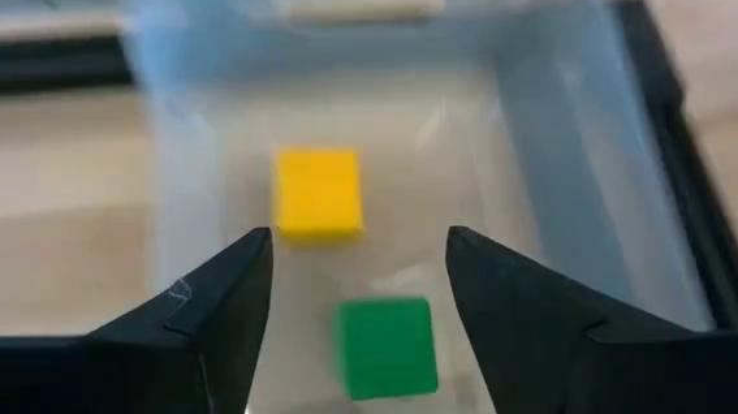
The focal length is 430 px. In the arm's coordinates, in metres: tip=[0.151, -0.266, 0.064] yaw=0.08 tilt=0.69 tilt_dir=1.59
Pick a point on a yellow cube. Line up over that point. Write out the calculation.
Yellow cube: at (318, 190)
Spot straight below the gripper: (345, 279)
Offset right in the picture ≈ -0.014 m
Offset up in the picture ≈ 0.028 m
Picture right, in the arm's axes = (cos(yaw), sin(yaw)) = (cos(0.08), sin(0.08)) = (0.997, 0.080)
Picture up, in the arm's axes = (-sin(yaw), cos(yaw)) = (-0.080, 0.997)
Move = offset right × picture right + offset up × picture up = -0.014 × (0.997, 0.080) + 0.028 × (-0.080, 0.997) = (-0.016, 0.027) m
Goal = tip + move = (0.151, -0.266) + (-0.016, 0.027) = (0.135, -0.239) m
Length of the move = √((-0.016)² + 0.027²) = 0.031 m
Lined up before moving (within 0.02 m)? 0.031 ≥ 0.02, so no
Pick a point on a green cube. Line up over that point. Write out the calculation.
Green cube: at (385, 345)
Spot straight below the gripper: (345, 279)
Offset right in the picture ≈ 0.011 m
Offset up in the picture ≈ -0.026 m
Picture right, in the arm's axes = (cos(yaw), sin(yaw)) = (cos(0.08), sin(0.08)) = (0.997, 0.080)
Picture up, in the arm's axes = (-sin(yaw), cos(yaw)) = (-0.080, 0.997)
Move = offset right × picture right + offset up × picture up = 0.011 × (0.997, 0.080) + (-0.026) × (-0.080, 0.997) = (0.013, -0.025) m
Goal = tip + move = (0.151, -0.266) + (0.013, -0.025) = (0.164, -0.291) m
Length of the move = √(0.013² + (-0.025)²) = 0.028 m
Lined up before moving (within 0.02 m)? 0.028 ≥ 0.02, so no
